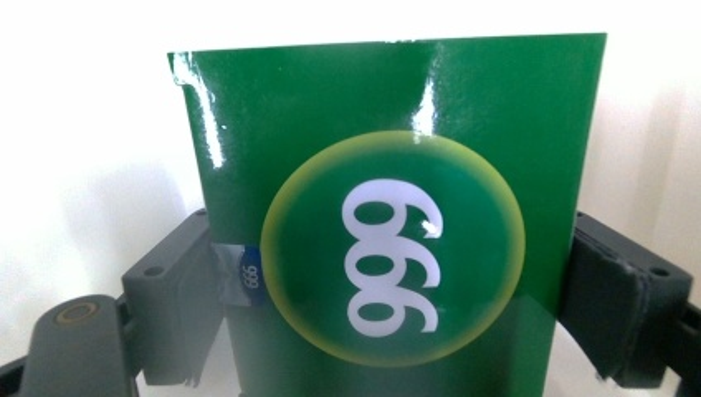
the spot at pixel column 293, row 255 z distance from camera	0.074 meters
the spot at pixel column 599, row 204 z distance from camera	0.159 meters
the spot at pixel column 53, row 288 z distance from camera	0.180 meters
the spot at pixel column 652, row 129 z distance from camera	0.148 meters
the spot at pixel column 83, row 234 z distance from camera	0.171 meters
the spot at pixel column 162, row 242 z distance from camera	0.077 meters
